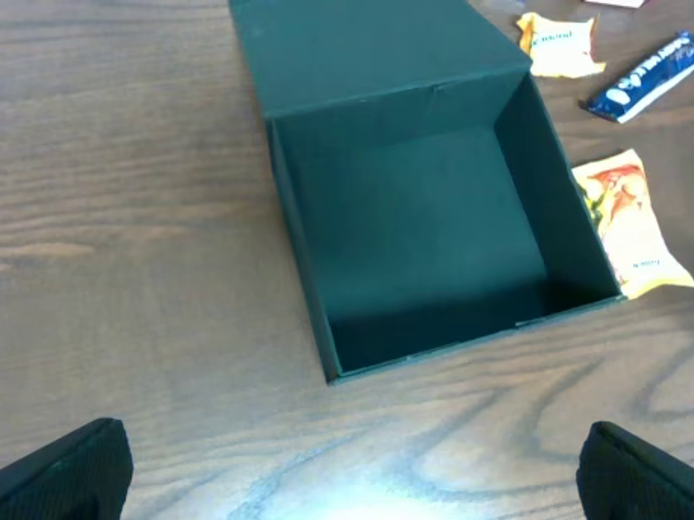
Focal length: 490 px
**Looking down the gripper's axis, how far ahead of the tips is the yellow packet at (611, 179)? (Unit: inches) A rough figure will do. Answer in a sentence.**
For the fingertips to be even with the yellow packet at (611, 179), the arm must advance 13 in.

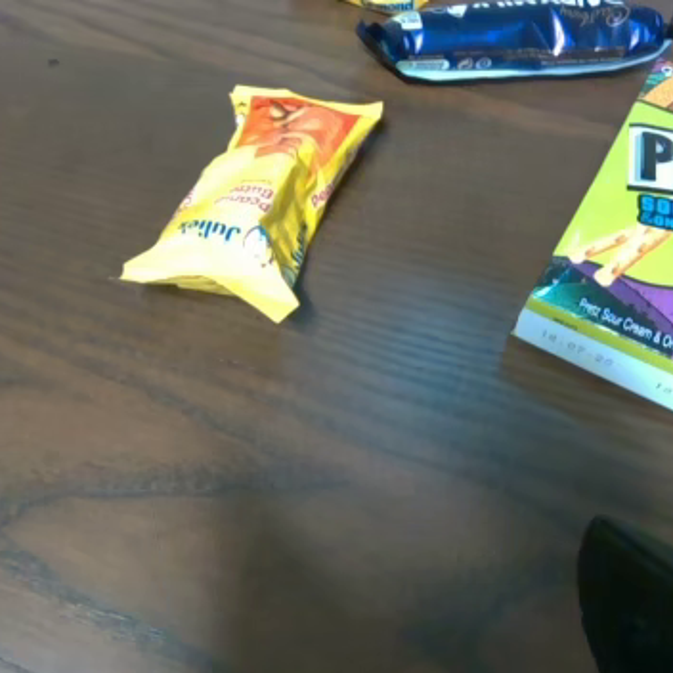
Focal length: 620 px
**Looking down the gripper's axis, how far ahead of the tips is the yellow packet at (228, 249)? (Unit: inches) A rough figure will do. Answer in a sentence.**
For the fingertips to be even with the yellow packet at (228, 249), the arm must advance 5 in.

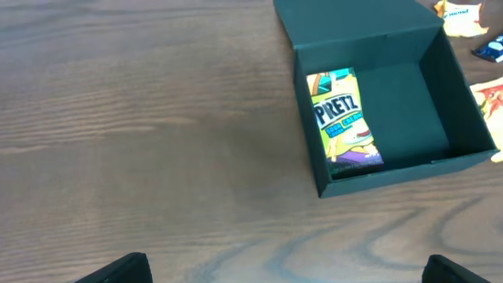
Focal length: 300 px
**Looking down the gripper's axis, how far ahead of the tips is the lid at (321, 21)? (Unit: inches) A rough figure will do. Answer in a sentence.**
For the fingertips to be even with the lid at (321, 21), the arm must advance 15 in.

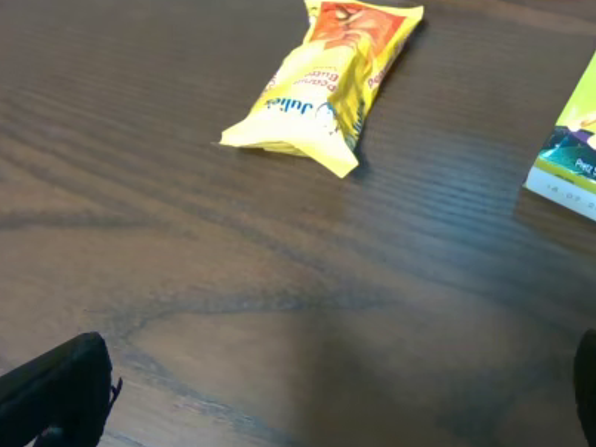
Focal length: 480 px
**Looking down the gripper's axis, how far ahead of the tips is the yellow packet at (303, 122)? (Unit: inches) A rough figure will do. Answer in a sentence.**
For the fingertips to be even with the yellow packet at (303, 122), the arm must advance 5 in.

